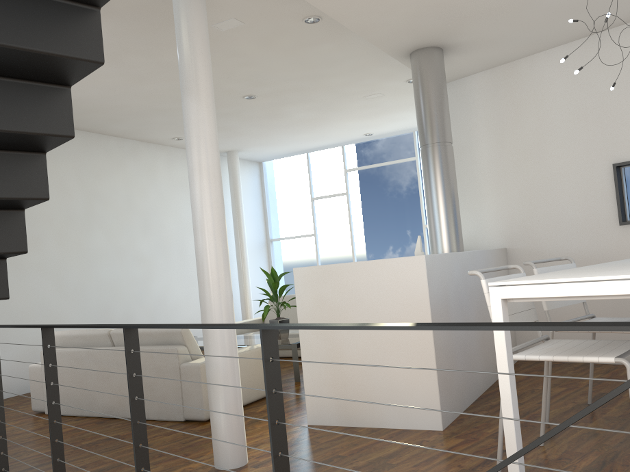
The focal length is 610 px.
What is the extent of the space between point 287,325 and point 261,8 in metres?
2.77

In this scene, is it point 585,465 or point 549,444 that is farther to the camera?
point 549,444

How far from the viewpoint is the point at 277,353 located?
1460 mm

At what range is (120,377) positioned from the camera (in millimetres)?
3839

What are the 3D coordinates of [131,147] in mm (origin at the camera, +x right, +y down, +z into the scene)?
(-1976, -956, 6610)

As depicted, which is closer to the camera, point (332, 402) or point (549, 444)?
point (549, 444)

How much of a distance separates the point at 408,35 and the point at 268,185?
5137 millimetres

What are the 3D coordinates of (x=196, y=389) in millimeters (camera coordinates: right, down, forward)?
(-686, 894, 3527)

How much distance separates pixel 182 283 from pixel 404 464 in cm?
500

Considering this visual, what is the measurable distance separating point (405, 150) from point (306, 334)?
486cm

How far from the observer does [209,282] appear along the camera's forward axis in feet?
8.72

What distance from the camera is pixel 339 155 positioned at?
8.13m

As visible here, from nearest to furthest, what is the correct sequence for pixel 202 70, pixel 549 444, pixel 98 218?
pixel 549 444 → pixel 202 70 → pixel 98 218

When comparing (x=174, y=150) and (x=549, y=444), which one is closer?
(x=549, y=444)

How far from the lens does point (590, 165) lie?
160 inches

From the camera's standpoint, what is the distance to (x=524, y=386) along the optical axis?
360 cm

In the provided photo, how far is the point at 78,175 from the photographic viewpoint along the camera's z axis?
5962 mm

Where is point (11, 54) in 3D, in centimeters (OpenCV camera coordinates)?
(-83, -49, 168)

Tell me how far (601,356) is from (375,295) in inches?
48.5

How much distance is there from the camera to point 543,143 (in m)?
4.30

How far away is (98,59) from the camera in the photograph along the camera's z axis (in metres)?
1.80

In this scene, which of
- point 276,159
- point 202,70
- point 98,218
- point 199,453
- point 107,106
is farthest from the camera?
point 276,159

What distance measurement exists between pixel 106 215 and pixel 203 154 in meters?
3.88
